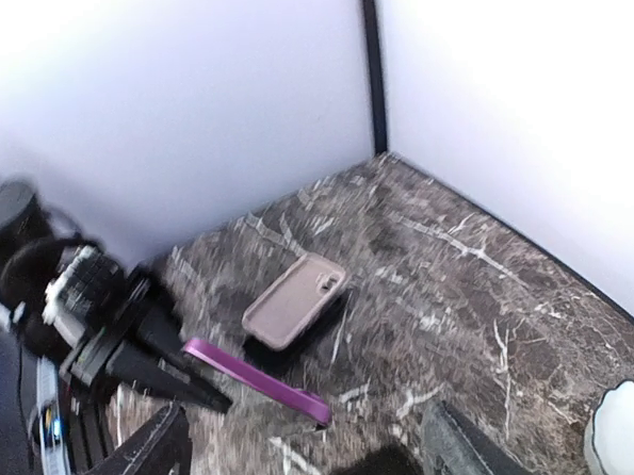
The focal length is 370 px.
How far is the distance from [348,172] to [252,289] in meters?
0.358

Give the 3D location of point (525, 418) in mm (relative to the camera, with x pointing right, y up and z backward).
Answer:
(248, -212, -348)

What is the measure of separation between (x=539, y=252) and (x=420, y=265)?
212 millimetres

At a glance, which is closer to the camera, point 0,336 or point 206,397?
point 206,397

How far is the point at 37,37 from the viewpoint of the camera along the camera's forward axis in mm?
390

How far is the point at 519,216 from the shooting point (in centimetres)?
58.4

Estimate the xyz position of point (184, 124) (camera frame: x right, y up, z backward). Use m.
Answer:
(-0.237, 0.205, -0.607)

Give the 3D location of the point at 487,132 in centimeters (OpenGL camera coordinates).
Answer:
(29.8, 18.2, -57.2)

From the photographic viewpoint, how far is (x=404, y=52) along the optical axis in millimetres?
655

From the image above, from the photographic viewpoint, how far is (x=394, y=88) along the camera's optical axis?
73.8 cm

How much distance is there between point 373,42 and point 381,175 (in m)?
0.288

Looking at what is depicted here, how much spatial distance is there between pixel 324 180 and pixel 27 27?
2.110 ft

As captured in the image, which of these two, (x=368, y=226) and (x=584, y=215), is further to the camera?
(x=368, y=226)

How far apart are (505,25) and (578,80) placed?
5.48 inches

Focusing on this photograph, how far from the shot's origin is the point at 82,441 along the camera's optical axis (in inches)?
14.99

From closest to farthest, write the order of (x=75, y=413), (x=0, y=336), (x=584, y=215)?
(x=75, y=413) < (x=584, y=215) < (x=0, y=336)

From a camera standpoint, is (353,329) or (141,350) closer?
(141,350)

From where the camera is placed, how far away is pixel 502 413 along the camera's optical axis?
0.359 metres

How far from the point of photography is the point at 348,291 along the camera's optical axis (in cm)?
53.8

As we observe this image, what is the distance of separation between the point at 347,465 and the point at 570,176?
50.1 cm

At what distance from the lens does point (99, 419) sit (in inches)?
16.10

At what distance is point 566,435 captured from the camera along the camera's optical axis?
1.038 feet

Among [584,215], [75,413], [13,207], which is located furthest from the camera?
[584,215]
